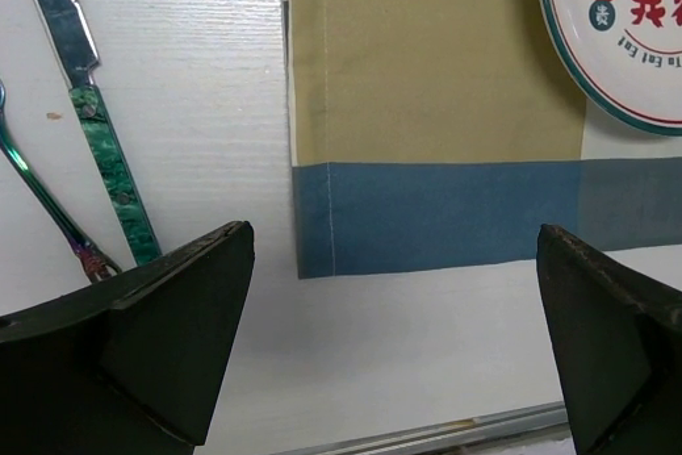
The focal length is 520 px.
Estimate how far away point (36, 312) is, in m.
0.084
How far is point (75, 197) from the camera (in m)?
0.261
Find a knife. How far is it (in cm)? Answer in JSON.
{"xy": [79, 80], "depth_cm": 25.2}
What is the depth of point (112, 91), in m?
0.257
